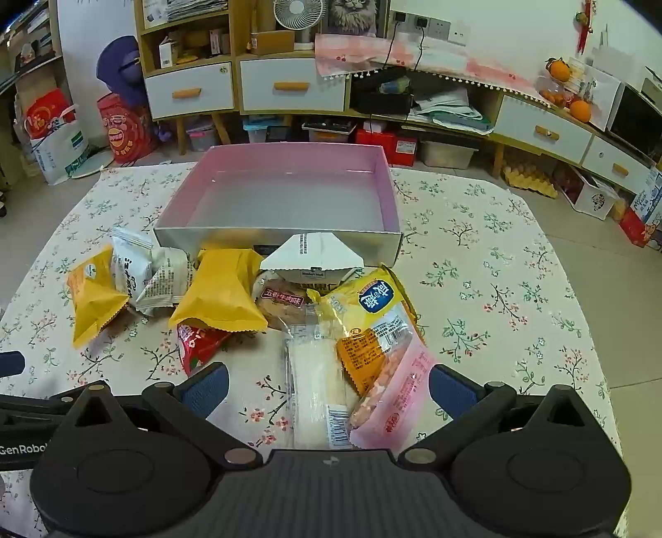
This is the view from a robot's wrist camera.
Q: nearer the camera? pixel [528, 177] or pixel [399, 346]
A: pixel [399, 346]
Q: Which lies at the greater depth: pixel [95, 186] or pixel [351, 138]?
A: pixel [351, 138]
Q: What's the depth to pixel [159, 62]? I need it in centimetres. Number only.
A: 77
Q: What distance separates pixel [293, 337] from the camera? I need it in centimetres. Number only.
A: 22
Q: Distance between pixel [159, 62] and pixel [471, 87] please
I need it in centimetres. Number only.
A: 117
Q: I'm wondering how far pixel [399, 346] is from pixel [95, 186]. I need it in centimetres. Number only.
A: 57
